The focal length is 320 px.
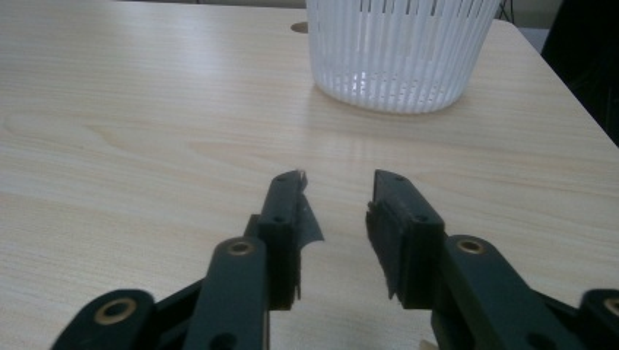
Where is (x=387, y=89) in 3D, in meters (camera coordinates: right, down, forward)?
(0.054, -0.059, 0.220)

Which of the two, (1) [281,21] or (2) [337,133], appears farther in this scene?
(1) [281,21]

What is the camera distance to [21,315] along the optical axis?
0.126m

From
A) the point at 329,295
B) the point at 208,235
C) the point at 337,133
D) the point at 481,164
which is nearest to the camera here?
the point at 329,295

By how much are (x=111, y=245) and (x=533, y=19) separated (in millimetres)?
1685

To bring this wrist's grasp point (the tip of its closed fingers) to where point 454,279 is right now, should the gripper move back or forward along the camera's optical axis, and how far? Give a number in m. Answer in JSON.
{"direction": "back", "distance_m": 0.048}

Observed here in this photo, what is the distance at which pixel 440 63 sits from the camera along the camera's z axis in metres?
0.204

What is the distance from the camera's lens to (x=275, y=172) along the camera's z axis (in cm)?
18.8

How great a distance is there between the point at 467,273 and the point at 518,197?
0.137m

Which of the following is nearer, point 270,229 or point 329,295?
point 270,229

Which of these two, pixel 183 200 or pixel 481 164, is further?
pixel 481 164

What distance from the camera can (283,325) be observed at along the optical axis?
0.403 feet

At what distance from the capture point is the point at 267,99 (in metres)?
0.251

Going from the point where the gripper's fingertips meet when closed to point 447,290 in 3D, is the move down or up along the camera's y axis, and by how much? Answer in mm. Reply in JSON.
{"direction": "down", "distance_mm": 19}

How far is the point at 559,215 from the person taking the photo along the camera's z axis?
0.530 ft

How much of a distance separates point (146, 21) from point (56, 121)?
0.237 meters

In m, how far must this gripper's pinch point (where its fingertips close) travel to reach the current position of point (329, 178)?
0.071

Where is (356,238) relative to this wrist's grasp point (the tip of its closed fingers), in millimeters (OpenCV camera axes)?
(14, 24, 40)

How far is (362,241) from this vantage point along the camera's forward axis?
15.2cm

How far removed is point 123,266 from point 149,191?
4.8 cm

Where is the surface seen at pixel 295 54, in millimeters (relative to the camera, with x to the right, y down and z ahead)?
(-14, -121, 319)

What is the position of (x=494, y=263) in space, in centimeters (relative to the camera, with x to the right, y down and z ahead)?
(3.8, 1.8, 6.4)

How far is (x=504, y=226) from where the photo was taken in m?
0.157

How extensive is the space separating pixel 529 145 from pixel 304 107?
0.155 metres

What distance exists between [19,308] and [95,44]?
0.318 m

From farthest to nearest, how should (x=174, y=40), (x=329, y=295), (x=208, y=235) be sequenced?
(x=174, y=40) > (x=208, y=235) > (x=329, y=295)

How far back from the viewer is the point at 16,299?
131mm
